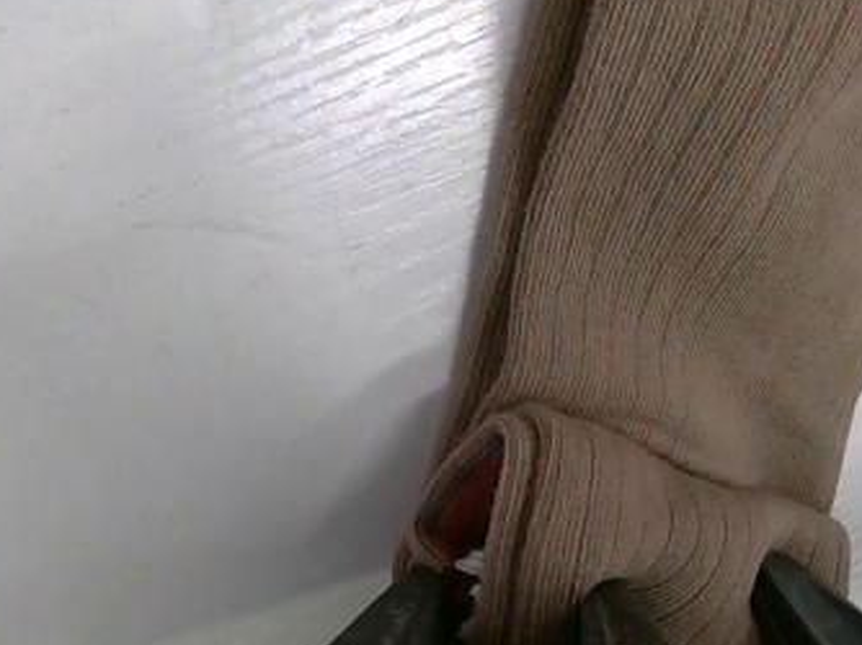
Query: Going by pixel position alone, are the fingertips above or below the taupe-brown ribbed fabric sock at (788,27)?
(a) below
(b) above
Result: a
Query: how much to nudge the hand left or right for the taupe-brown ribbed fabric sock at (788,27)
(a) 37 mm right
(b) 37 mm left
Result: a
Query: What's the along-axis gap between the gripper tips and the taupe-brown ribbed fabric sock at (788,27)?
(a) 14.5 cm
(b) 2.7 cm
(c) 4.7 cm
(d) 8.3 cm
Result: c
